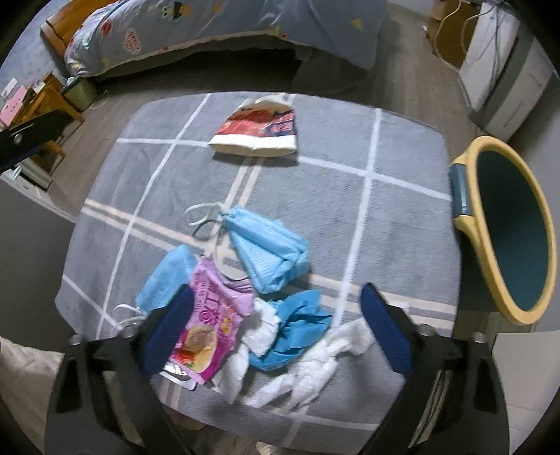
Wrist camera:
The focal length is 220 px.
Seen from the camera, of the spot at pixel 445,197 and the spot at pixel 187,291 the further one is the spot at pixel 445,197.
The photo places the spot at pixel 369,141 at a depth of 0.218 m.
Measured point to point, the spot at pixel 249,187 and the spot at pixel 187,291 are 0.140 m apart.
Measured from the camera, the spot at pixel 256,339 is 0.134 m away.
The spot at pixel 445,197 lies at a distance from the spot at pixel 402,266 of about 0.099 m.
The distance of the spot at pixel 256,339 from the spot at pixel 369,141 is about 0.230 m.
